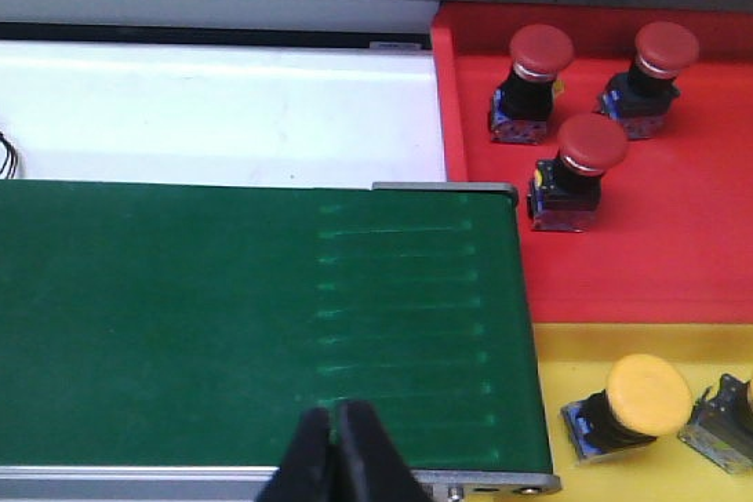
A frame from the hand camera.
**Question:** How far away from the fingertips is the yellow tray at pixel (665,490)?
**Answer:** 12.2 in

**Question:** Is the red tray at pixel (681,247) leftward or rightward of the gripper?
**Answer:** right

**Question:** What advance is still needed to bring the fingertips level with the red tray at pixel (681,247)?
**Answer:** 12.3 in

